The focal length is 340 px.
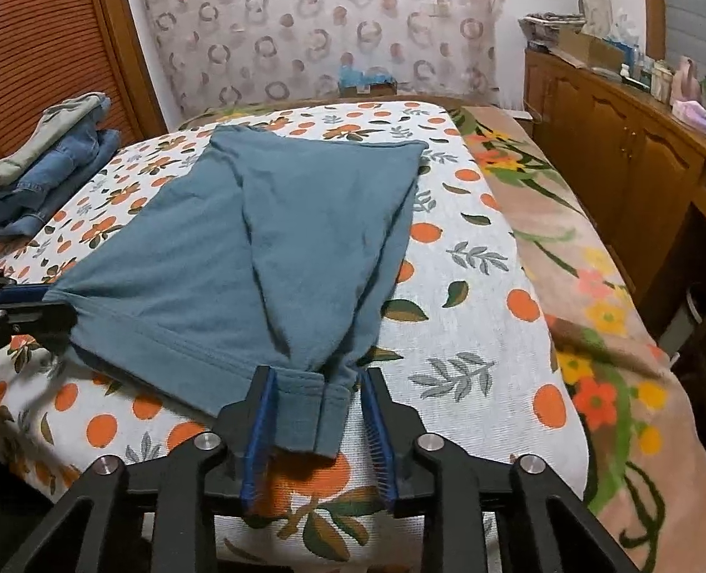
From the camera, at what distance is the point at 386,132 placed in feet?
1.177

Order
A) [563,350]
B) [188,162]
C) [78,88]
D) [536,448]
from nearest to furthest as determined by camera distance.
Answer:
[536,448]
[188,162]
[563,350]
[78,88]

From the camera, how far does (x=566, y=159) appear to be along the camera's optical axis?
1.408 meters

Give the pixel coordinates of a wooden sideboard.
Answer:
(626, 150)

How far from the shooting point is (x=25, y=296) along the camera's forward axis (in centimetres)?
14.1

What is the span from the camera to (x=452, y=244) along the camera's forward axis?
21.8 cm

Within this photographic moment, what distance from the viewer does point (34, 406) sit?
14.0 cm

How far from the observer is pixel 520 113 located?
1771mm

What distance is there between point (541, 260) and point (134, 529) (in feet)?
2.149

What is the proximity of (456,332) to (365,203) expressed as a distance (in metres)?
0.120

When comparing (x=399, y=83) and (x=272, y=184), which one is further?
(x=399, y=83)

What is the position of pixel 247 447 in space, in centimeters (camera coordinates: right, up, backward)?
(-2.6, -4.1, -7.8)

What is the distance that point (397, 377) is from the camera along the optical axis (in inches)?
5.97

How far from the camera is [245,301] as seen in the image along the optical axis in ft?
0.621

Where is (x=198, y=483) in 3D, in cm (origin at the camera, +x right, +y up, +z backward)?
(-3.3, -4.4, -6.2)

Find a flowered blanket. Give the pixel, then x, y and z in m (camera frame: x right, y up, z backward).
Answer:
(598, 301), at (0.426, -0.022, -0.485)

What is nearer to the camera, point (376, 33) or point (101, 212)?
point (101, 212)

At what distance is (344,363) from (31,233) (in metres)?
0.446

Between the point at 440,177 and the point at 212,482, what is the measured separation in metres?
0.276
